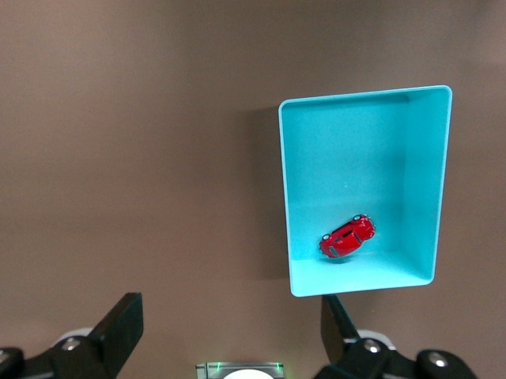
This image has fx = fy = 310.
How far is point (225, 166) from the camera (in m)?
0.55
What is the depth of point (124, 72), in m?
0.50
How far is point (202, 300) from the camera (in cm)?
62.1
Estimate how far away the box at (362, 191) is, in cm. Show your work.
Actual size ≈ 25.4 cm
Edges: (284, 197), (443, 186)
Size in pixels = √((443 - 284)² + (197 - 186)²) = 159 px
Distance from the camera = focal length · actual size / size in pixels = 310 · 25.4 / 159 = 49.5 cm
